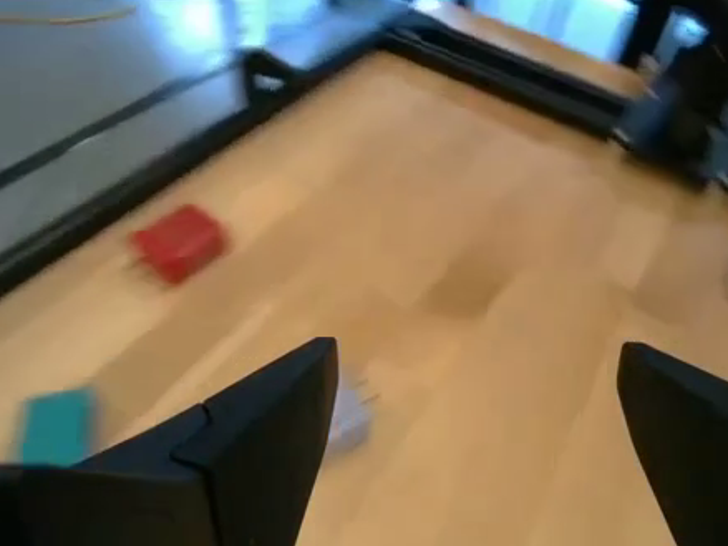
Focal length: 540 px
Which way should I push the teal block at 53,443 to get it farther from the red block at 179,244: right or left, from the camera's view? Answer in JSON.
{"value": "left"}
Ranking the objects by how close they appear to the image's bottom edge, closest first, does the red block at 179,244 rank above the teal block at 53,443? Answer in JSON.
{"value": "no"}
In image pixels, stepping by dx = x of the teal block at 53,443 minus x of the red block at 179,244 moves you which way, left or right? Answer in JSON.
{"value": "left"}
